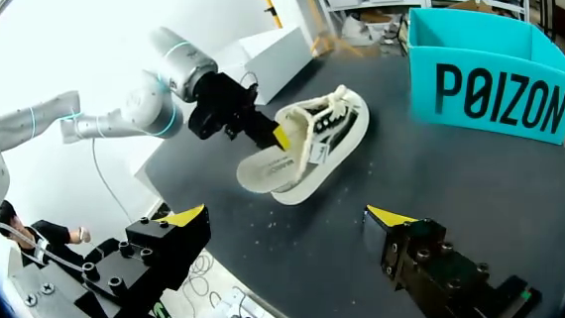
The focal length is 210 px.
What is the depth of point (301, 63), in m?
0.70
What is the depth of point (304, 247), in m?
0.27
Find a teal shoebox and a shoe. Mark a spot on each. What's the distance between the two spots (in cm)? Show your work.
Teal shoebox: at (463, 89), depth ≈ 24.6 cm
Shoe: at (324, 127), depth ≈ 32.9 cm
Gap in the image plane ≈ 23.7 cm
Depth gap = 32.9 - 24.6 = 8.3 cm
Distance = √(gap in the image plane² + depth gap²) = √(23.7² + 8.3²) = 25.1 cm
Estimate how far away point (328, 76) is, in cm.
59.9
